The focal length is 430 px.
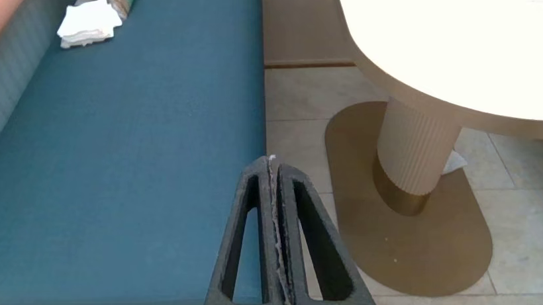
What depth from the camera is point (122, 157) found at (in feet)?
2.364

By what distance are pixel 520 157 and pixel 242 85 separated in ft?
3.243

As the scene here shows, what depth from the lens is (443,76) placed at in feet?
1.342

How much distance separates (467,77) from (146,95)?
607 mm

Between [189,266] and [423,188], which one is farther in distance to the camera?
[423,188]

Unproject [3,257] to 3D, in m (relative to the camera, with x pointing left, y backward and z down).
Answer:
(0.386, -0.575, 0.149)

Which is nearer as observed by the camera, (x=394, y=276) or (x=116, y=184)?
(x=116, y=184)

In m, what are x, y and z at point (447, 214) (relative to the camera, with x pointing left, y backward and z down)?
(-0.477, -1.226, 0.172)

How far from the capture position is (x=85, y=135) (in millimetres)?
764

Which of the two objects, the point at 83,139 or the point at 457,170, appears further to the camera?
the point at 457,170

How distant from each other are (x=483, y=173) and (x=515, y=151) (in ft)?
0.492

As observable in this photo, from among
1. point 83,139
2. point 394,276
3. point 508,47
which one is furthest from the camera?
point 394,276

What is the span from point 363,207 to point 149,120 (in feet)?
2.280

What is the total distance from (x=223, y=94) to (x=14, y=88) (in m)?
0.430

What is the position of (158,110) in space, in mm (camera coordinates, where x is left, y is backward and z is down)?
(216, -811, -79)

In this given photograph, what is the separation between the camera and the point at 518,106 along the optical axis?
380 mm

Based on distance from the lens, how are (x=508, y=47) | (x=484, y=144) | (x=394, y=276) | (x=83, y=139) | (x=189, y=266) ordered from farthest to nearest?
1. (x=484, y=144)
2. (x=394, y=276)
3. (x=83, y=139)
4. (x=189, y=266)
5. (x=508, y=47)

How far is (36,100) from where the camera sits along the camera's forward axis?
84.6 cm

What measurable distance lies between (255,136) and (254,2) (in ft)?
1.652

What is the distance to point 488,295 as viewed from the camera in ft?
3.532

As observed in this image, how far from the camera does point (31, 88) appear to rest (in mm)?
874

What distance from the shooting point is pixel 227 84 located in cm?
87.0

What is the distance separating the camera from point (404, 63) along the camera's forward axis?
423mm
